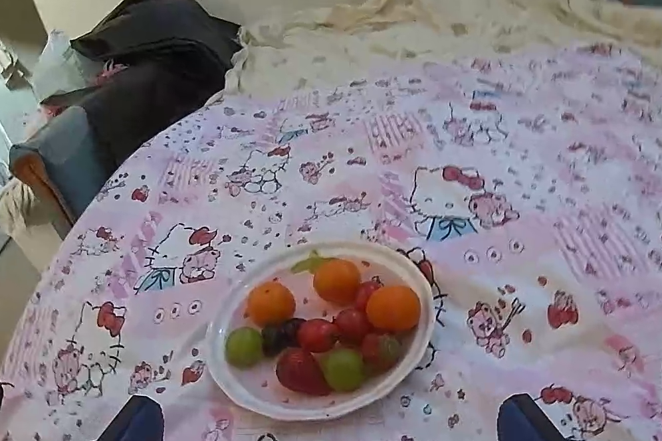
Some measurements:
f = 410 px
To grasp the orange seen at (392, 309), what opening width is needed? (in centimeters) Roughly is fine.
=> Something like 4cm.
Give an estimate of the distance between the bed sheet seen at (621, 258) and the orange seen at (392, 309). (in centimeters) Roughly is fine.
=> It's about 22cm.
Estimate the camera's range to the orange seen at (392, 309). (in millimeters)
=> It's roughly 318mm from the lens.
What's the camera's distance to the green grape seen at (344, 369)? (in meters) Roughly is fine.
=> Looks like 0.30m.
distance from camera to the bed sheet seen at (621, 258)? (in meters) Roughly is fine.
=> About 0.30m from the camera.
